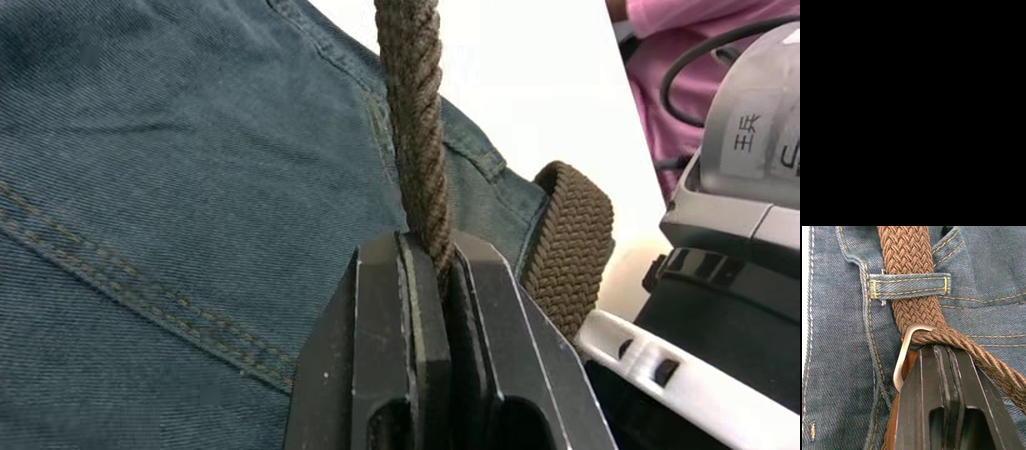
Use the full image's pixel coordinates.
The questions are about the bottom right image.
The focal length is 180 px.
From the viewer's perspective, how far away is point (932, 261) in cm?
11.3

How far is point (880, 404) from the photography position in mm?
93

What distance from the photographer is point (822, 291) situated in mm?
114

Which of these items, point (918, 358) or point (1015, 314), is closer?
point (918, 358)

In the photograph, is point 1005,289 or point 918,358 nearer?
point 918,358

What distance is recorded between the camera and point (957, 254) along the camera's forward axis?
0.383 feet

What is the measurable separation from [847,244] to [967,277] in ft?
0.266

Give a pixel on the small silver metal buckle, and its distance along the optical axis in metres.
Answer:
(904, 354), 0.082 metres

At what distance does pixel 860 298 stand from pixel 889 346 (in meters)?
0.035

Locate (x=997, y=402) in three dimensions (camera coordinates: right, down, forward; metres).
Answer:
(0.027, 0.021, 0.059)

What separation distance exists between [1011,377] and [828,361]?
0.089m

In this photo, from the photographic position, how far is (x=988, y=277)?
12.4cm

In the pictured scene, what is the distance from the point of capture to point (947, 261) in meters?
0.115

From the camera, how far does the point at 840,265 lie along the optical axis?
0.117 meters

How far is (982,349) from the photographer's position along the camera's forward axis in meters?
0.074

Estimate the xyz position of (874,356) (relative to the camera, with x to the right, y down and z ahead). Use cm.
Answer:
(-2.2, 1.0, 9.9)

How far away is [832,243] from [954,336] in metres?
0.108
